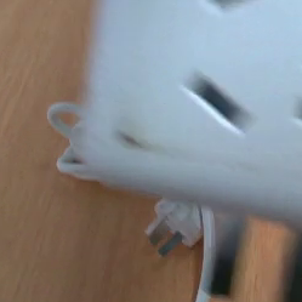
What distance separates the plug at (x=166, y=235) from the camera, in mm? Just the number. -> 305
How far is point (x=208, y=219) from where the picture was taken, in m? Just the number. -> 0.287
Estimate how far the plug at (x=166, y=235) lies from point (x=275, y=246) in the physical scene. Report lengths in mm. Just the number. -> 70
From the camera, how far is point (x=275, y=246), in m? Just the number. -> 0.286
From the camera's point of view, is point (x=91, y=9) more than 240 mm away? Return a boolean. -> true
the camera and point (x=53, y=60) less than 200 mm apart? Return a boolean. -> false
